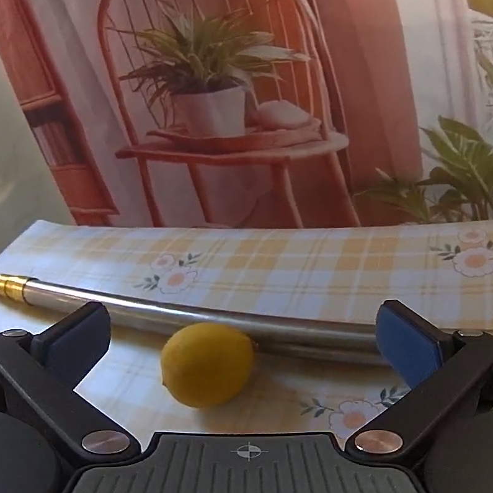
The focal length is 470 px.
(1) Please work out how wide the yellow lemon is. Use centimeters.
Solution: 5.8 centimeters wide.
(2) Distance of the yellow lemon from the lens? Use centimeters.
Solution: It's 27.3 centimeters away.
